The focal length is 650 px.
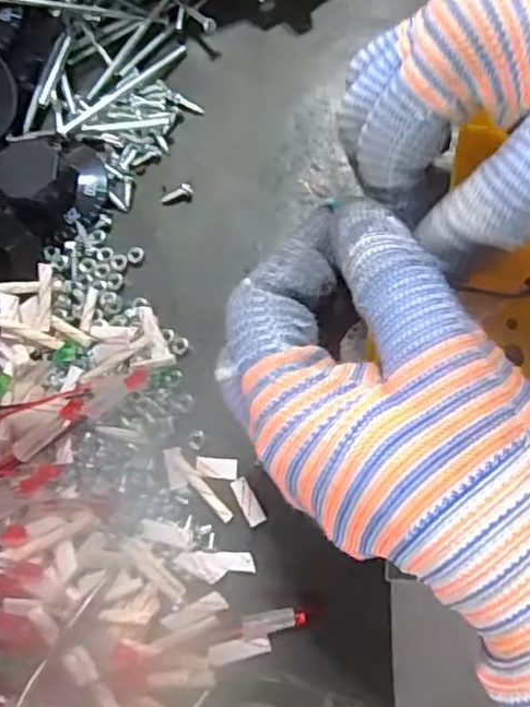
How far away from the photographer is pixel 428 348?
149 millimetres

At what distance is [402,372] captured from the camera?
153 mm

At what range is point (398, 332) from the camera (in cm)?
15.6

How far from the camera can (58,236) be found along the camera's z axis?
0.971 ft

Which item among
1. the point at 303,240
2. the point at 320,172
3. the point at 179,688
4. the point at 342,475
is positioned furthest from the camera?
the point at 320,172

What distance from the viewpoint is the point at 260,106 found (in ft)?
0.986

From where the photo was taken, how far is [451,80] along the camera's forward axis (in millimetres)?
162

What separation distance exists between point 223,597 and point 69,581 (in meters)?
0.055

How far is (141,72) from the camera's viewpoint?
31.0cm

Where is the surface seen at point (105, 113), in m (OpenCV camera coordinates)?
(-0.070, -0.111, 0.304)

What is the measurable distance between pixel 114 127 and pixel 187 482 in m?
0.160

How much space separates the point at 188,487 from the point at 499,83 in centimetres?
18.6

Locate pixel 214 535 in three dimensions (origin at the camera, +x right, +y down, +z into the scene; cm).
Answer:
(-1.7, 6.8, 26.1)

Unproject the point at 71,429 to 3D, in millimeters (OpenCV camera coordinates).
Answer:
(-71, 28, 270)

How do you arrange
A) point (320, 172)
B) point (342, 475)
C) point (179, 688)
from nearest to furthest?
point (342, 475), point (179, 688), point (320, 172)

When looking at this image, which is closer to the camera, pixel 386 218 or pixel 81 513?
pixel 386 218

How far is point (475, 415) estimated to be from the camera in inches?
5.63

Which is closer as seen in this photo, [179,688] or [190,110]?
[179,688]

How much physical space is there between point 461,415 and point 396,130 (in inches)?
3.24

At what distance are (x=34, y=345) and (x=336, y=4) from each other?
20.9 centimetres

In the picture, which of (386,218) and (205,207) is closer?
(386,218)

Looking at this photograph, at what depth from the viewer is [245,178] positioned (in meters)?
0.294

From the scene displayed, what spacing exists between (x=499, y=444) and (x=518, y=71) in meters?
0.097
